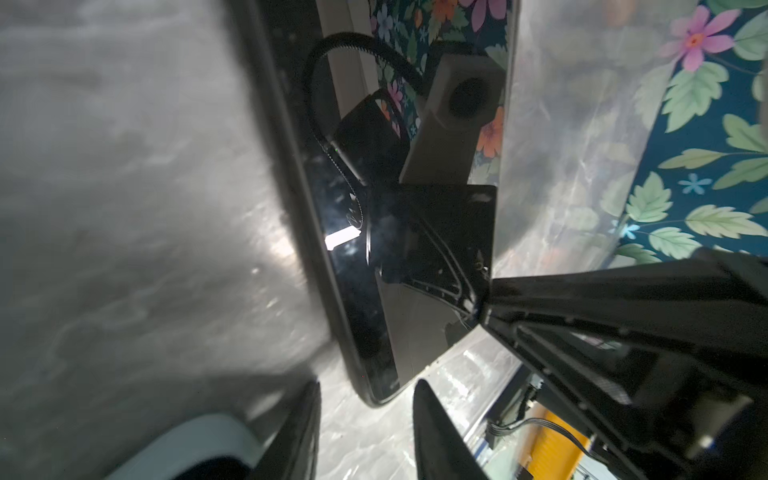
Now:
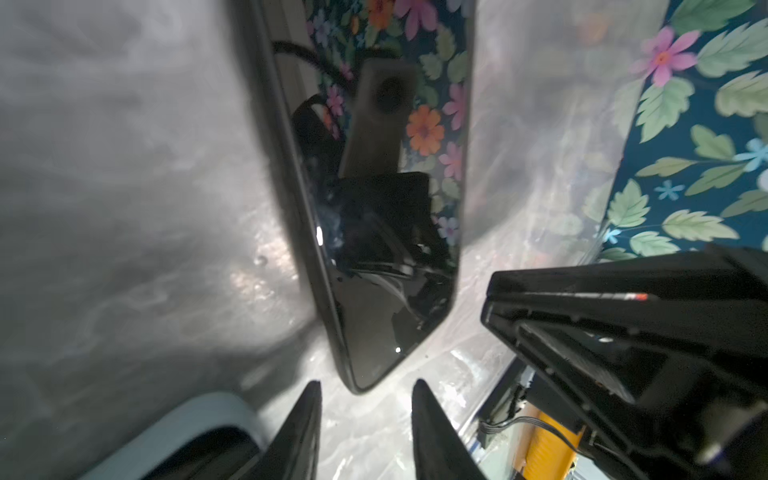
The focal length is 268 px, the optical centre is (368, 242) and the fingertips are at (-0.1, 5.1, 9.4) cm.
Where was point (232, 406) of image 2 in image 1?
[230, 431]
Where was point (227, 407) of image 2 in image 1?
[225, 433]
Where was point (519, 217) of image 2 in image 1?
[539, 213]
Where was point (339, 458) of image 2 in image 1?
[344, 469]
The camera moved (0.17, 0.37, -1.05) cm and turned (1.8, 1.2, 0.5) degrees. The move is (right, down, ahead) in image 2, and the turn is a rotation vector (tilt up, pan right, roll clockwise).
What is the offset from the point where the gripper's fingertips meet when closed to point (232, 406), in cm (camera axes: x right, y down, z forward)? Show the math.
In image 1: (230, 431)
Lens distortion: small
Without the rotation = (230, 431) rotated by (-1.8, -1.2, -0.5) degrees = (221, 447)
Disparity in y = 447 - 406 = 41 px
Pixels from centre = 447 - 242 = 205 px
Depth = (focal length * move down - pixels from centre * move ahead) / disparity = (268 * 0.37 - 205 * (-1.05)) / 41 = (99.16 - (-215.25)) / 41 = 314.41 / 41 = 7.7 cm
Right of the camera ~ -3.9 cm
Down from the camera ~ 4.4 cm
Offset = (right, down, depth) - fingertips = (-3.9, 4.4, 7.7) - (-0.1, 5.1, 9.4) = (-3.8, -0.7, -1.7) cm
Between the fingers? maybe
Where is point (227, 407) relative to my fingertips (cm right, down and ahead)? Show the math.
In image 1: (225, 433)
Lens distortion: small
Without the rotation = (225, 433) rotated by (-1.8, -1.2, -0.5) degrees = (216, 450)
Disparity in y = 450 - 407 = 43 px
Pixels from centre = 450 - 242 = 208 px
Depth = (focal length * move down - pixels from centre * move ahead) / disparity = (268 * 0.37 - 208 * (-1.05)) / 43 = (99.16 - (-218.4)) / 43 = 317.56 / 43 = 7.4 cm
Right of the camera ~ -3.9 cm
Down from the camera ~ 4.2 cm
Offset = (right, down, depth) - fingertips = (-3.9, 4.2, 7.4) - (-0.1, 5.1, 9.4) = (-3.8, -0.9, -2.0) cm
Between the fingers? maybe
